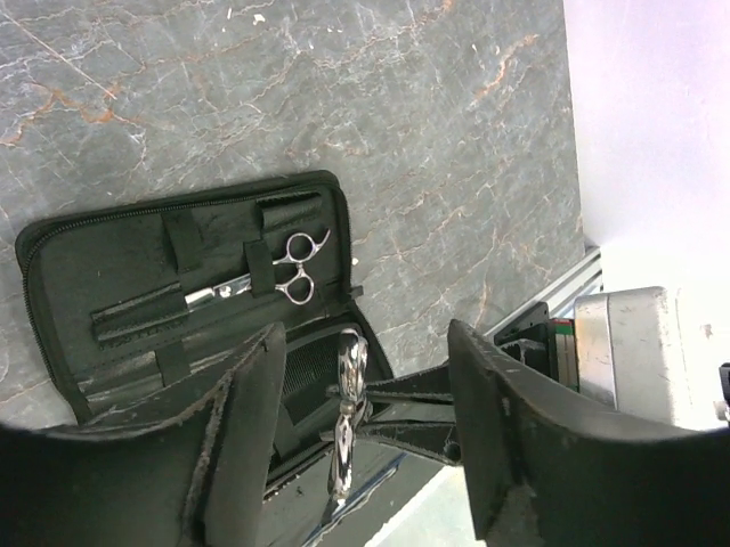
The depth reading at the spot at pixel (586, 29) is 25 in.
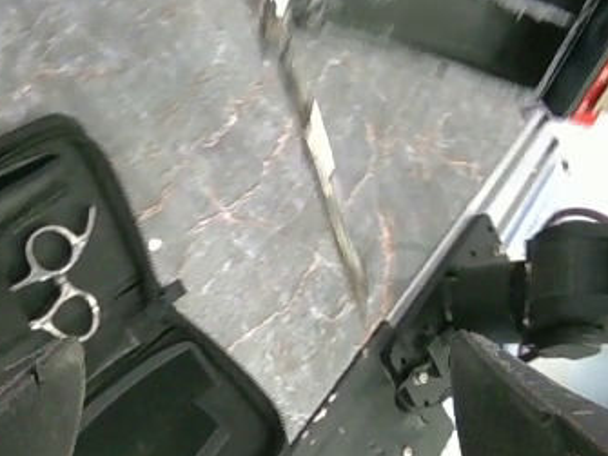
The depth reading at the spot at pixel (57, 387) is 5 in.
